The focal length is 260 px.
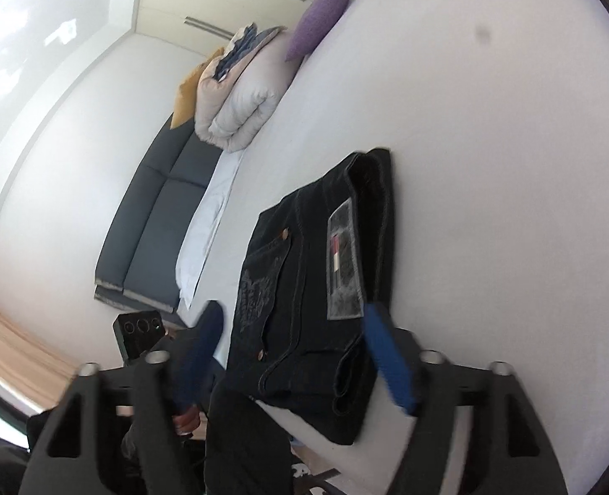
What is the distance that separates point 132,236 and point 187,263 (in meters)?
0.609

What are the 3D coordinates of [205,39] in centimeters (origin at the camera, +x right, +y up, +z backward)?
(-106.4, 232.2, -201.1)

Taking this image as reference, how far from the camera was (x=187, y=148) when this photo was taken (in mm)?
1767

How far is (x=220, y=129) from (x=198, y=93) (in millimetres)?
243

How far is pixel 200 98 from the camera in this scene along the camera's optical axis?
99.9 centimetres

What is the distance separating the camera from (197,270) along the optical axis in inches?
50.05

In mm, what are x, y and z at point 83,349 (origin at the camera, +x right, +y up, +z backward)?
(-1679, -809, -1319)

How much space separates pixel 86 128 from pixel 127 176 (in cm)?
71.8

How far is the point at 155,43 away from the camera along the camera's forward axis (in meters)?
1.924

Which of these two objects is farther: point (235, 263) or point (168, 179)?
point (168, 179)

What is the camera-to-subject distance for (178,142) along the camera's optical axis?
1746mm

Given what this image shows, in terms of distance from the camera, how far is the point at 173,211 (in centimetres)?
166.2

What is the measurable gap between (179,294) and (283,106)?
4.427ft

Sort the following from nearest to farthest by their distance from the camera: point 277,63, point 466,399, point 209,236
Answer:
1. point 466,399
2. point 277,63
3. point 209,236

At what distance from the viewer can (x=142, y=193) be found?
5.233 ft

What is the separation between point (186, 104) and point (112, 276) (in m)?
1.260

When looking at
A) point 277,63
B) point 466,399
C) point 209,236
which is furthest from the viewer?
point 209,236

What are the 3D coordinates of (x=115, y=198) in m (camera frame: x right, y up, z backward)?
(-1.451, 0.369, -1.573)

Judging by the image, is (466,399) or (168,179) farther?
(168,179)

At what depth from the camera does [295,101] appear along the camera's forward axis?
0.655m

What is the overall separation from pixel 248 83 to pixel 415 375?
1144 mm

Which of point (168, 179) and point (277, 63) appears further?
point (168, 179)

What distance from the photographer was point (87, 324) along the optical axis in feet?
4.474
